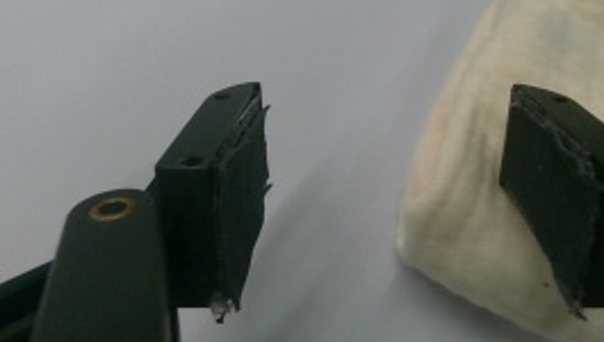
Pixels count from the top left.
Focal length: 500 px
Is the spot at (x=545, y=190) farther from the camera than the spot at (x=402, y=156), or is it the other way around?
The spot at (x=402, y=156).
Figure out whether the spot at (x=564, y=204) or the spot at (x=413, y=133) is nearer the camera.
The spot at (x=564, y=204).
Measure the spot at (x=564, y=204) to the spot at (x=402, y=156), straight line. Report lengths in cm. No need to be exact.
~6 centimeters.
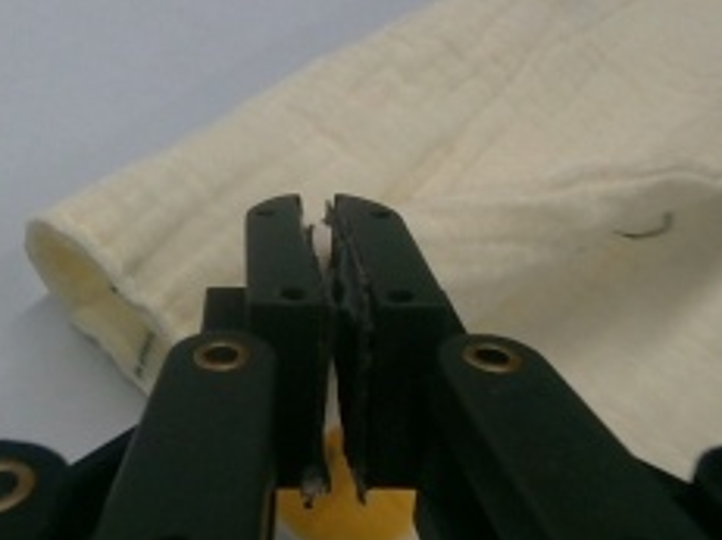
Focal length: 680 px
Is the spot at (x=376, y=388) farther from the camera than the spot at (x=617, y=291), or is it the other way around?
The spot at (x=617, y=291).
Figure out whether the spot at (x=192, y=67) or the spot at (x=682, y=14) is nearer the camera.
The spot at (x=192, y=67).
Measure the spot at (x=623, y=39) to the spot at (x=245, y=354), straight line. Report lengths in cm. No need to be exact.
~18 centimeters.
